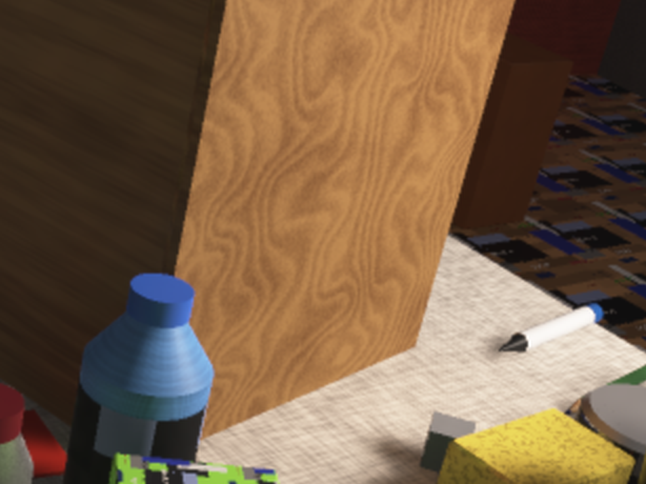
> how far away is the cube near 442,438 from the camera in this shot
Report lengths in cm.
about 80 centimetres
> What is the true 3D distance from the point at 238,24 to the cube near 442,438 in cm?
about 28 centimetres
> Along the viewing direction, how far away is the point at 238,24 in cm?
about 66 centimetres
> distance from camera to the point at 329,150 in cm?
about 76 centimetres
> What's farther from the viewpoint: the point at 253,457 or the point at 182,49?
the point at 253,457
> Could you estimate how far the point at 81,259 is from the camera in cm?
about 73 centimetres
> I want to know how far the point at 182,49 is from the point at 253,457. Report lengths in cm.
about 24 centimetres
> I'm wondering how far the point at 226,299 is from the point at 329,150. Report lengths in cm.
about 10 centimetres
